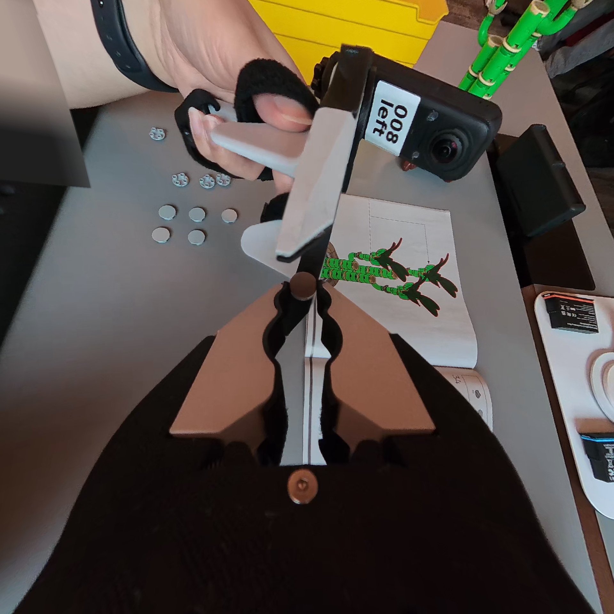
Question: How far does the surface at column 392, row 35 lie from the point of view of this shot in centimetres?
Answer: 30.0 centimeters

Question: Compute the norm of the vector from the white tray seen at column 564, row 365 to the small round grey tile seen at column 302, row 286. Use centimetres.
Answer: 32.3 centimeters

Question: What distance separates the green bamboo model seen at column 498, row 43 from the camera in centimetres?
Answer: 24.1 centimeters

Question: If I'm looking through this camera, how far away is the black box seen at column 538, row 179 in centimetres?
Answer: 31.4 centimeters

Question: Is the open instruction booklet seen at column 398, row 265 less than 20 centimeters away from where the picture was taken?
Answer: no

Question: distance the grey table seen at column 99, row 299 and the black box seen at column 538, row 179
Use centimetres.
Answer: 49.4 centimeters

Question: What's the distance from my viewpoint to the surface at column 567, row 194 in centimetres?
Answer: 28.9 centimeters

